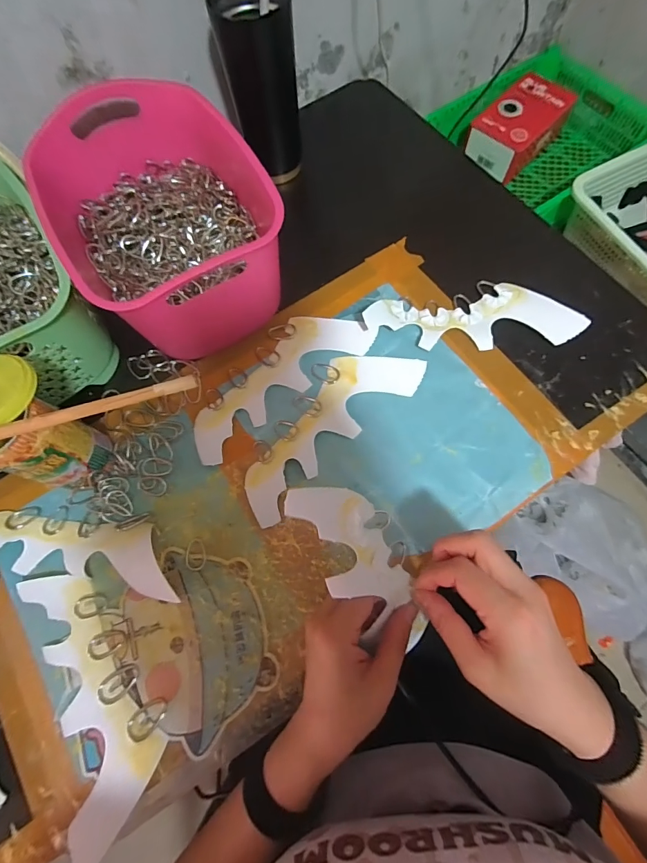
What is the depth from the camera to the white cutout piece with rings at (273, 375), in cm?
41.5
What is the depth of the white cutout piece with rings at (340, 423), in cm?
39.5
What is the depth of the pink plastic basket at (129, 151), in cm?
41.8
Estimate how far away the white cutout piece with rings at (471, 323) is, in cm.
42.3
